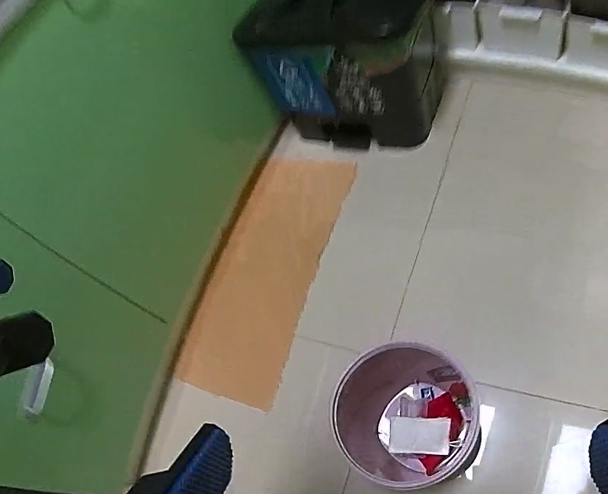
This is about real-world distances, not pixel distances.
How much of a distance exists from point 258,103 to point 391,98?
361 millimetres

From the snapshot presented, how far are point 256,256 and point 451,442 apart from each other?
1.985ft

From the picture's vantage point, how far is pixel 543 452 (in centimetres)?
61.9

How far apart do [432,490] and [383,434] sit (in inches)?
5.27

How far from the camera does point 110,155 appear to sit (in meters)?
0.74

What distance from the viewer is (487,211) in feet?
2.89

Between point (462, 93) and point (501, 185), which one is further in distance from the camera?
point (462, 93)

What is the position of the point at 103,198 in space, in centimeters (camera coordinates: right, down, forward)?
(-36.8, -9.6, 75.2)

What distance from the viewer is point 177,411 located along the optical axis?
93.6 cm

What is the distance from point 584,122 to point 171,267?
3.334ft

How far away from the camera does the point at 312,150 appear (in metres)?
1.15

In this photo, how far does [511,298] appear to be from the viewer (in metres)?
0.77

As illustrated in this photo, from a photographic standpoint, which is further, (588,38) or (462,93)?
(462,93)

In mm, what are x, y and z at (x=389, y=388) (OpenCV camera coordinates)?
(140, 238, 716)

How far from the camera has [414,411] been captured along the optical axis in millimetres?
707

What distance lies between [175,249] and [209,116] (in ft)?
0.97

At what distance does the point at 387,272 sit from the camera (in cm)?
90.0

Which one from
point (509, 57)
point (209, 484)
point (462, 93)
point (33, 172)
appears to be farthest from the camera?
point (462, 93)

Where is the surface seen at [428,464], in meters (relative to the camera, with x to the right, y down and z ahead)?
(0.197, 0.362, 0.658)

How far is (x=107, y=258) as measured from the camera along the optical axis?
78.4 cm

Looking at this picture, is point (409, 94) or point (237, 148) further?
point (237, 148)

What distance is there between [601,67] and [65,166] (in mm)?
1145

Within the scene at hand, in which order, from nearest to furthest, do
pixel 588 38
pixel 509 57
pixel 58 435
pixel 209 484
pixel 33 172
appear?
1. pixel 209 484
2. pixel 33 172
3. pixel 58 435
4. pixel 588 38
5. pixel 509 57
